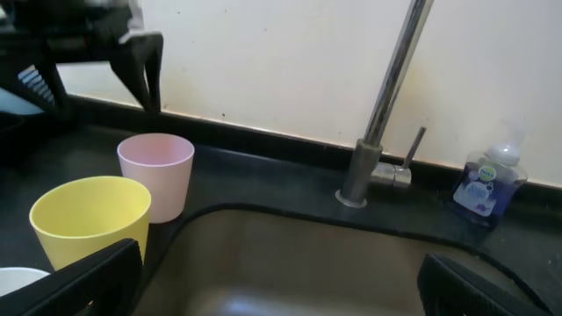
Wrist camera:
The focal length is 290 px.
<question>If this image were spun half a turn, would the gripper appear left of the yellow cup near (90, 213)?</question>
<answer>yes</answer>
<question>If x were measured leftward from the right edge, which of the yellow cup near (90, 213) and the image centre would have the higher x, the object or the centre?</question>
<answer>the object</answer>
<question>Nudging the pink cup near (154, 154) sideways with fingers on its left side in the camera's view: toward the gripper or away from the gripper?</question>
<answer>toward the gripper</answer>
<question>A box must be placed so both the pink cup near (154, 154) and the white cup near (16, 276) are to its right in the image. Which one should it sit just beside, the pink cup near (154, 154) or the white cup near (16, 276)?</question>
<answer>the white cup</answer>
